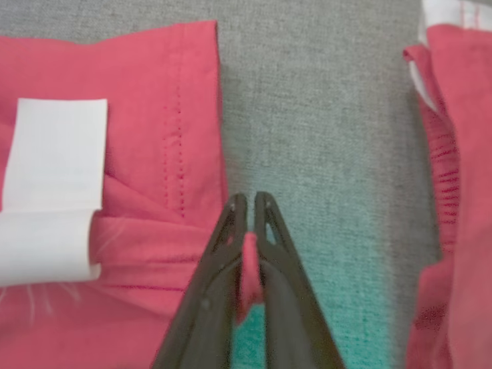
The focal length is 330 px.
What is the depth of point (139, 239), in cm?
8.8
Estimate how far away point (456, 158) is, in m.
0.096
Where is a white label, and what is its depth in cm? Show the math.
Location: (51, 178)
Edges: (2, 191), (101, 195)
Apparent span = √((101 − 2)² + (195 − 191)²) = 99 px
True span ≈ 2.7 cm
Depth = focal length × true span ÷ apparent span = 330 × 2.7 ÷ 99 = 9.0 cm
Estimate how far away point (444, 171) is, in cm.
9.9
